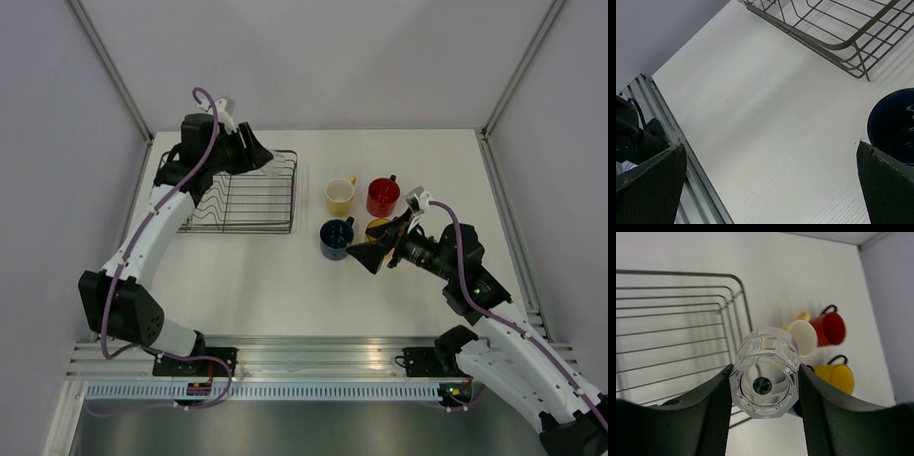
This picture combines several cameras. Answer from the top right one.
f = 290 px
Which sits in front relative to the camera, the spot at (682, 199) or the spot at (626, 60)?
From the camera's viewpoint, the closer of the spot at (682, 199) and the spot at (626, 60) is the spot at (682, 199).
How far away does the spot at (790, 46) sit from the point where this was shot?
The spot at (790, 46) appears at a camera distance of 565 millimetres.
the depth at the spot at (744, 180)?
The distance between the camera and the spot at (744, 180) comes out to 464 millimetres.
